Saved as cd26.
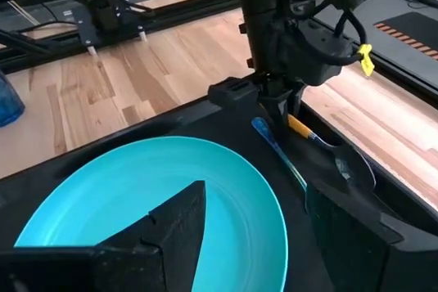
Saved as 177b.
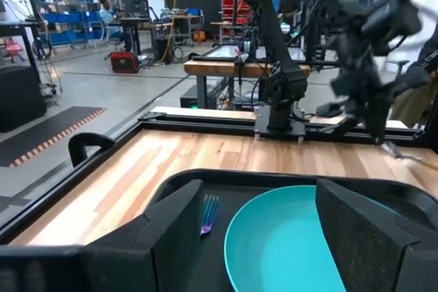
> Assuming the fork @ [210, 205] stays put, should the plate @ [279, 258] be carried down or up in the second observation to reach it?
up
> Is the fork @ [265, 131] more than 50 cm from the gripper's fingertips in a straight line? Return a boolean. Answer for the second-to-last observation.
false
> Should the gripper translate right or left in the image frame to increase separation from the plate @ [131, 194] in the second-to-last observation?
right
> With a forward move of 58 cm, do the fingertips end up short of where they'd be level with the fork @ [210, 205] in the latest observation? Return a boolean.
false
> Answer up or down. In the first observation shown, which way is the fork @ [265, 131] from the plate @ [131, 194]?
up
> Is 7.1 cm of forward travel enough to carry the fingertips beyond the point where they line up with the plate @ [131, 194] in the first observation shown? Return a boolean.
false
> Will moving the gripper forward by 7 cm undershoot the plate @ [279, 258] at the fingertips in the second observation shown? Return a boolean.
true
